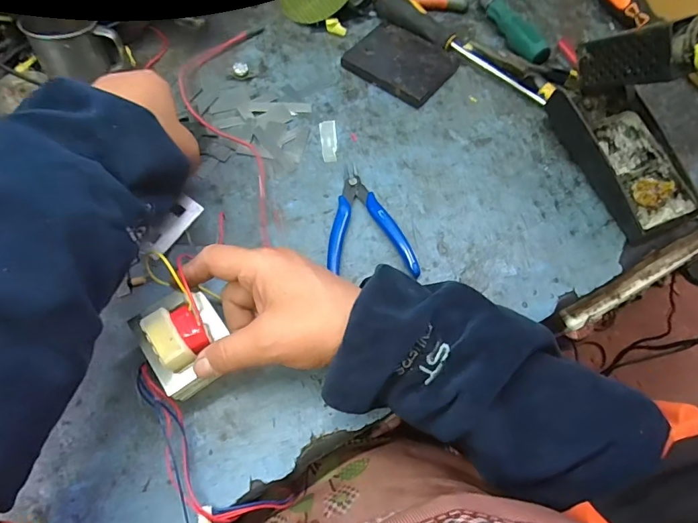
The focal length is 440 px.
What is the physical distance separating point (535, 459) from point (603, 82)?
0.321 metres

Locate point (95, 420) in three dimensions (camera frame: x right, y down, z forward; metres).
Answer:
(-0.198, 0.124, 0.342)

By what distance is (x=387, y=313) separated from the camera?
0.900 feet

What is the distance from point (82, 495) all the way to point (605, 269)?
1.517 feet

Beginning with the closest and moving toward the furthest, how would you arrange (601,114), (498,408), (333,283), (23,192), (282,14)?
(23,192)
(498,408)
(333,283)
(601,114)
(282,14)

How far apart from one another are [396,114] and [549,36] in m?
0.225

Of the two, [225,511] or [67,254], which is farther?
[225,511]

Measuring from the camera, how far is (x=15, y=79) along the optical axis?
1.494 ft

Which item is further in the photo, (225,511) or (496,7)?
(496,7)

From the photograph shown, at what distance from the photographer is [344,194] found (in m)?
0.417

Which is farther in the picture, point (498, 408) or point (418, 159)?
point (418, 159)

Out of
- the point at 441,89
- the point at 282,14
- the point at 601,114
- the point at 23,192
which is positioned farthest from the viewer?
the point at 282,14

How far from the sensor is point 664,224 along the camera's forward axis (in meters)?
0.409

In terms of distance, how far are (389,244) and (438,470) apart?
0.195m

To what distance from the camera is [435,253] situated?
0.401m

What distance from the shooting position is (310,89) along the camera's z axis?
0.482m

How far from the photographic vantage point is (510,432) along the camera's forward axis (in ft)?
0.913

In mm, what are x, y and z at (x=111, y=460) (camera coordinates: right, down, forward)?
(-179, 150, 330)

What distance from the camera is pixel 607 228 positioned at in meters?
0.408

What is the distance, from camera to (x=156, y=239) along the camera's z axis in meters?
0.396

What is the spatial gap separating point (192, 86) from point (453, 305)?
377 millimetres

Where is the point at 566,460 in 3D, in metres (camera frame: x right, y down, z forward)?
(0.144, 0.132, 0.290)

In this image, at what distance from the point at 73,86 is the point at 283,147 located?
20.9 centimetres
